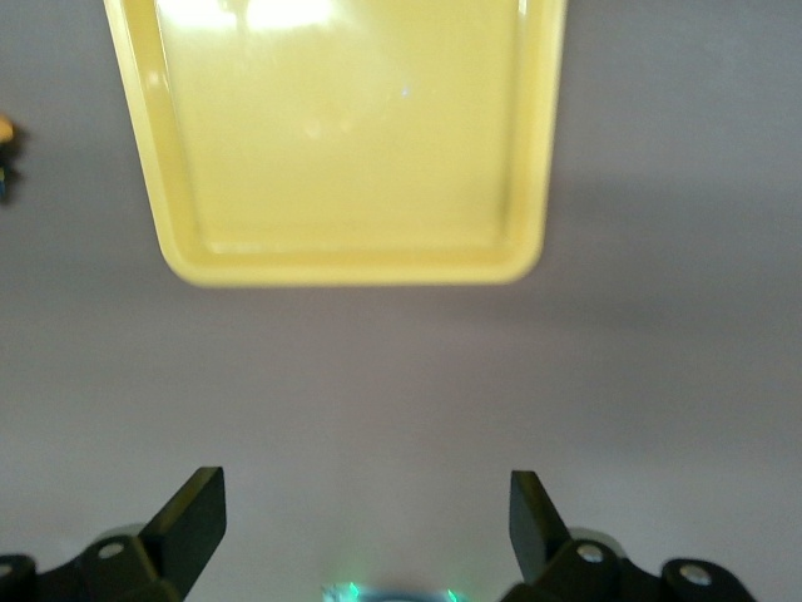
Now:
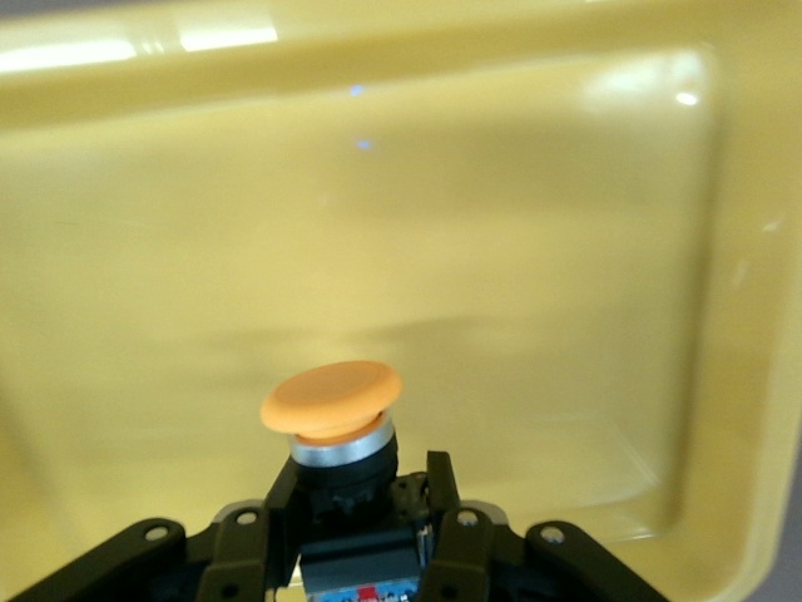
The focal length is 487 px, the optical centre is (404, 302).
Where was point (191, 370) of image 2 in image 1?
[259, 102]
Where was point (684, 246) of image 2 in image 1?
[499, 68]
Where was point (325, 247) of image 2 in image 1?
[329, 45]
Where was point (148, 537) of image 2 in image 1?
on the gripper
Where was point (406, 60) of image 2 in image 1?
out of view
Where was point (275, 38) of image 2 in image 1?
out of view
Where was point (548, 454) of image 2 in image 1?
[429, 179]
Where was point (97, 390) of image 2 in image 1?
[213, 107]
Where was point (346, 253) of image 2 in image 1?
[338, 50]
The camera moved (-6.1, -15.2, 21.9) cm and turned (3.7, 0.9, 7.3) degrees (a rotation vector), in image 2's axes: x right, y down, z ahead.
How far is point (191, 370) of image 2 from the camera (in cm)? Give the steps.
In image 1: (259, 102)
Lens distortion: small
With the camera's turn undone = (259, 102) rotated by (-3.7, -0.9, -7.3) degrees = (232, 157)
Disparity in y = 157 - 370 = -213 px
Pixels from centre = 157 - 302 = -145 px
Depth = (focal length · move down - pixels from centre · move ahead) / disparity = (487 · (-15.2) - (-145) · 21.9) / (-213) = (-7402.4 - (-3175.5)) / (-213) = -4226.9 / (-213) = 19.8 cm
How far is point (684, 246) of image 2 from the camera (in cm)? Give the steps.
In image 1: (499, 68)
Lens distortion: small
With the camera's turn undone = (499, 68) rotated by (-3.7, -0.9, -7.3) degrees = (461, 97)
Disparity in x = 461 - 684 = -223 px
Pixels from centre = 461 - 404 = 57 px
Depth = (focal length · move right - pixels from centre · move ahead) / disparity = (487 · (-6.1) - 57 · 21.9) / (-223) = (-2970.7 - 1248.3) / (-223) = -4219 / (-223) = 18.9 cm
